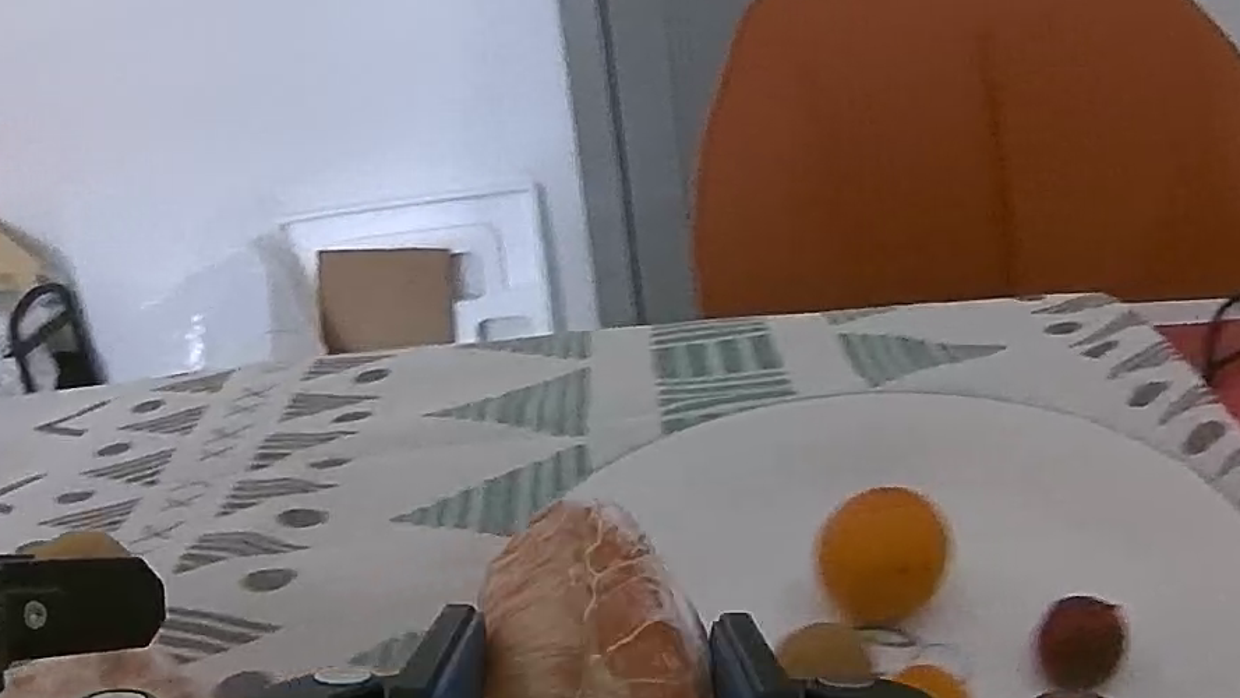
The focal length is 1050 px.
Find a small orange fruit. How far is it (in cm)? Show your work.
Location: (887, 546)
Edge pixels: (828, 593), (941, 515)
Apparent span = √((941 − 828)² + (593 − 515)²) = 137 px
Real span ≈ 3.7 cm
Distance from the camera = focal length × real span / apparent span = 1050 × 3.7 / 137 = 28.4 cm
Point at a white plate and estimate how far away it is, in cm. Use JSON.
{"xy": [1049, 503], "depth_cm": 29.3}
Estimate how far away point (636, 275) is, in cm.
175.5
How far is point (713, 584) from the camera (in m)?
0.300
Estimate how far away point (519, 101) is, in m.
1.662
